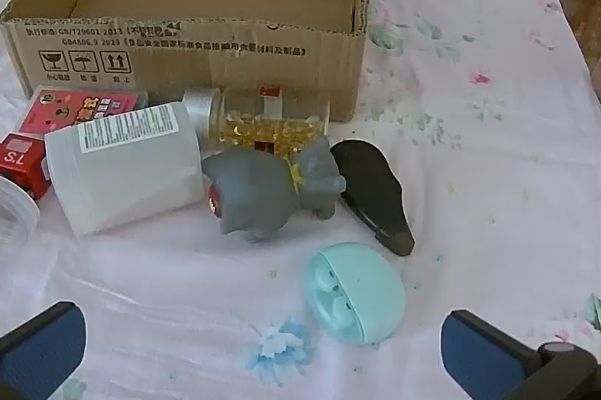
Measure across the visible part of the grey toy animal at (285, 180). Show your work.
Real size ≈ 7.4 cm
Endpoints: (209, 206), (336, 164)
Apparent size = √((336 - 209)² + (206 - 164)²) = 134 px
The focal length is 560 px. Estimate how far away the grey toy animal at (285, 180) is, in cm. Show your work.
Distance from the camera = focal length · real size / apparent size = 560 · 7.4 / 134 = 30.9 cm
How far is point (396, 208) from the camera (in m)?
0.326
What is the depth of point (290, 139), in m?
0.335
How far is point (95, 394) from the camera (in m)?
0.264
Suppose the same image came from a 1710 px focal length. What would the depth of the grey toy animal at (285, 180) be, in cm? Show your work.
Distance from the camera = focal length · real size / apparent size = 1710 · 7.4 / 134 = 94.4 cm
